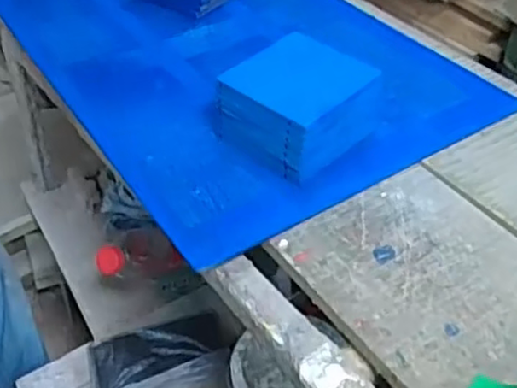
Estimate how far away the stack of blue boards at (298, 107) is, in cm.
65.9
